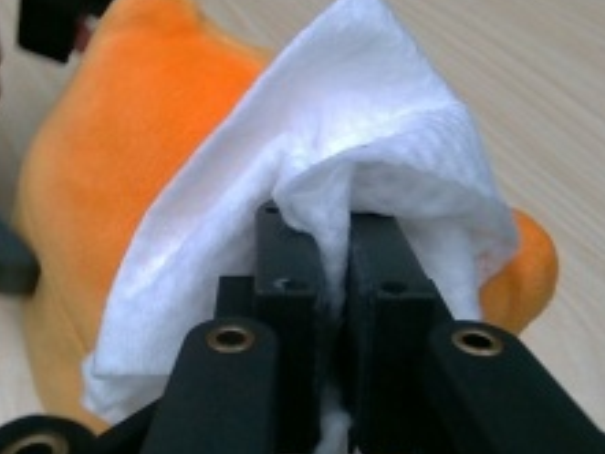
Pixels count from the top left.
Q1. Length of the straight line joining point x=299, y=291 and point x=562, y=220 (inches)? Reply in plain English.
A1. Somewhere around 9.0 in.

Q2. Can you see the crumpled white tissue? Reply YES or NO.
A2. YES.

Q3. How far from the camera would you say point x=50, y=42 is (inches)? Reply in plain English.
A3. The depth is 7.3 in.

